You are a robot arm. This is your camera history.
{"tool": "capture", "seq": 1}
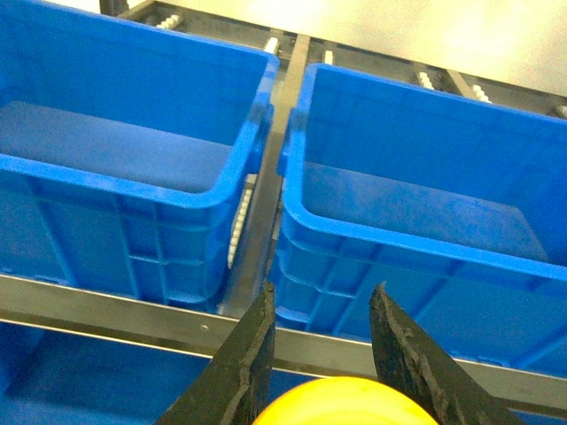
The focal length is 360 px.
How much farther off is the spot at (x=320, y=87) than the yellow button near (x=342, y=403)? 42.3 cm
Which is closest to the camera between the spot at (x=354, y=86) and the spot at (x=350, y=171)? The spot at (x=354, y=86)
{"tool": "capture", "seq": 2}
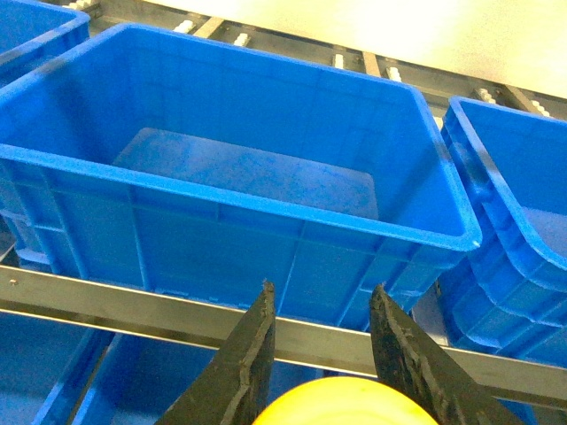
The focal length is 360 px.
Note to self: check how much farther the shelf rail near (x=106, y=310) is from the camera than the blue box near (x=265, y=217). 10.9 cm
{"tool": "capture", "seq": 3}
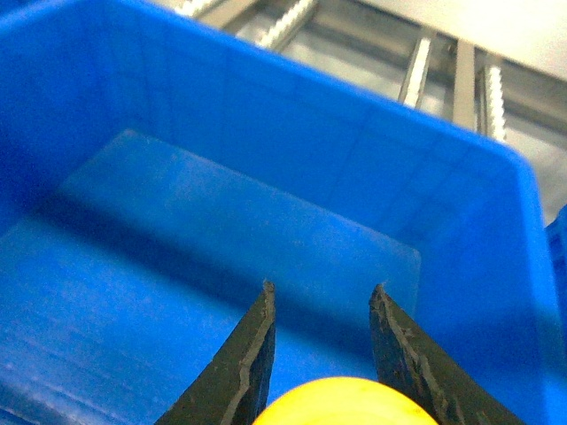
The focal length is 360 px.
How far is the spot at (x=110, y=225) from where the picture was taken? 35.9 cm
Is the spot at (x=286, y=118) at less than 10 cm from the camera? Nope
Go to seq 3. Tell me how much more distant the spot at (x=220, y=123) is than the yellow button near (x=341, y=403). 31.1 cm
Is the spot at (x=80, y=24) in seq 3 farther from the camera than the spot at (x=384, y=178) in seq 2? Nope
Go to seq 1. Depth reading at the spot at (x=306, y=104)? 38.8 cm
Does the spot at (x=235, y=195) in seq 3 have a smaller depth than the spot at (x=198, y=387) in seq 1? Nope
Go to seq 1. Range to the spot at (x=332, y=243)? 26.3 cm
